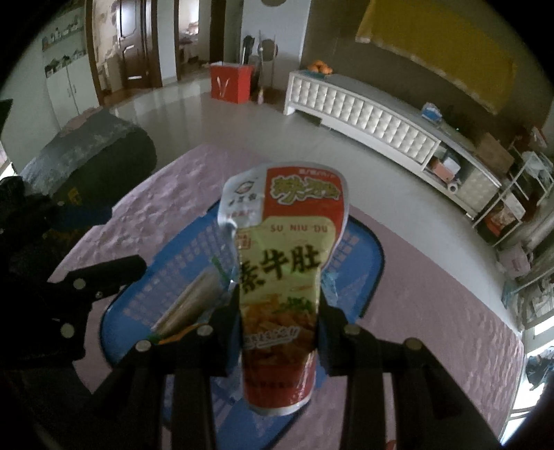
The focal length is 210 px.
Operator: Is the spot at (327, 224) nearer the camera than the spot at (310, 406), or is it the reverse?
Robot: the spot at (327, 224)
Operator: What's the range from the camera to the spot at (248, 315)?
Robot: About 9.1 centimeters from the camera.
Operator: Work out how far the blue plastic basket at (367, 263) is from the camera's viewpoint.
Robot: The blue plastic basket at (367, 263) sits about 20.0 centimeters away.
